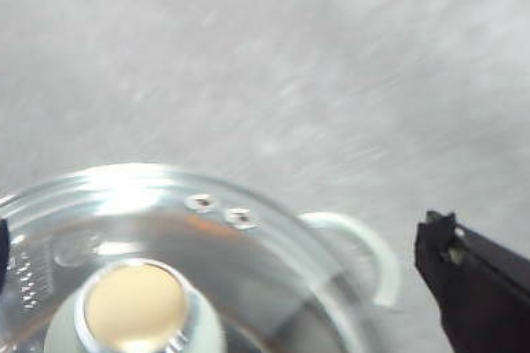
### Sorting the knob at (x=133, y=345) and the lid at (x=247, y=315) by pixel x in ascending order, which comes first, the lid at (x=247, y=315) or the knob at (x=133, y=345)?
the knob

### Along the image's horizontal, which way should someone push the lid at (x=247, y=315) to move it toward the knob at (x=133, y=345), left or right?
left

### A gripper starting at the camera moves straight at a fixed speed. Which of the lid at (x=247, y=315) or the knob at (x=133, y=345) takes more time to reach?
the lid

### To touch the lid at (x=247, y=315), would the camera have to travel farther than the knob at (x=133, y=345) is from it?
yes

